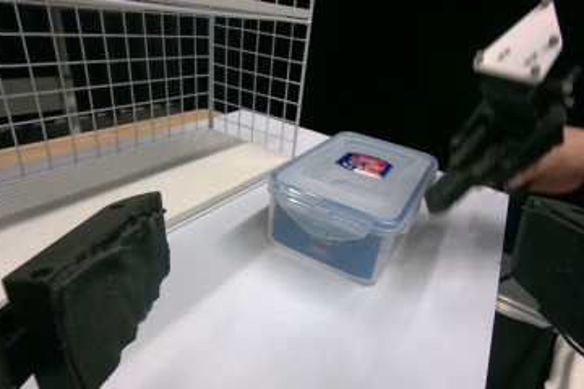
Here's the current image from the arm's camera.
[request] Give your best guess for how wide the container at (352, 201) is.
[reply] About 12cm across.
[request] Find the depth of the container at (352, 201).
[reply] Depth: 29cm.
